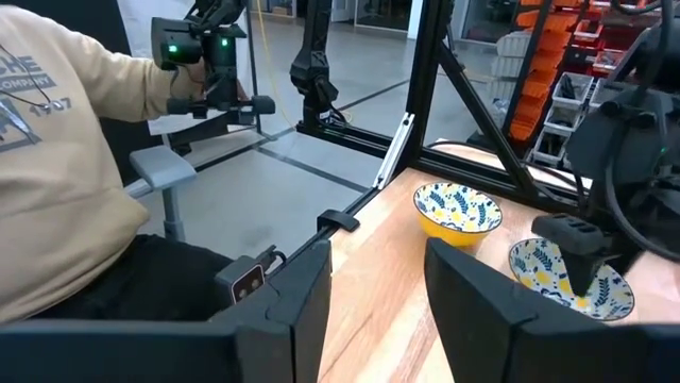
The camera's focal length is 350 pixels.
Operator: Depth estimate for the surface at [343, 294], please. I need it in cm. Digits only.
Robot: 41.5
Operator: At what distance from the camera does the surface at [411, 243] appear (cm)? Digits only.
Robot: 50.3
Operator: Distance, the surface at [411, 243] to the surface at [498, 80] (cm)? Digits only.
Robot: 267.4
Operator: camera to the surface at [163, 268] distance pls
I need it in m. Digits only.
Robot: 0.655
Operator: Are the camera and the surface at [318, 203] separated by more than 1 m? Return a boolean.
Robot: true
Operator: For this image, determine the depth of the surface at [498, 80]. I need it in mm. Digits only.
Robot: 2720
